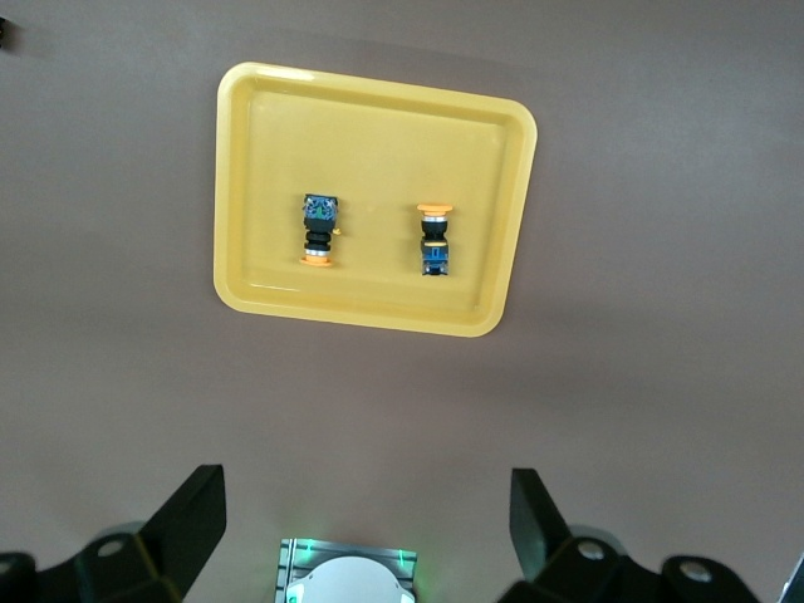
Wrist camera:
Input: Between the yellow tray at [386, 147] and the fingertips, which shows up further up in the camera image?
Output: The yellow tray at [386, 147].
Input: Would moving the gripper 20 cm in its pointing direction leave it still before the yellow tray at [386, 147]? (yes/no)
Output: Yes.
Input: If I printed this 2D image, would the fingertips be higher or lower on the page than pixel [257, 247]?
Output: Lower.
